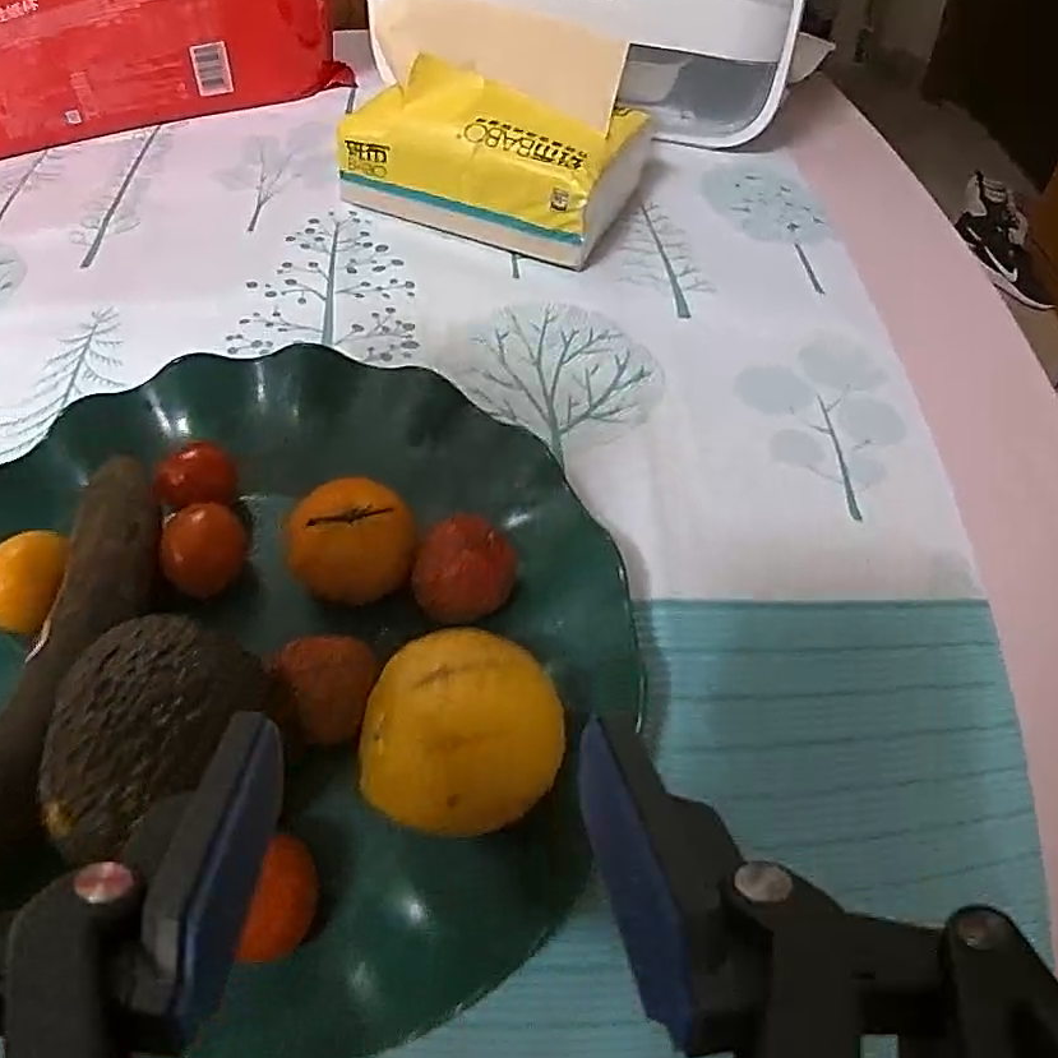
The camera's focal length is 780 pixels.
Is the yellow fruit located at (465, 730)'s width under 2.2 cm? True or false?

false

What depth would a depth sensor at the camera report for the green plate?

18.3 cm

need distance the green plate located at (423, 925) to the yellow fruit located at (465, 730)

5.8 cm

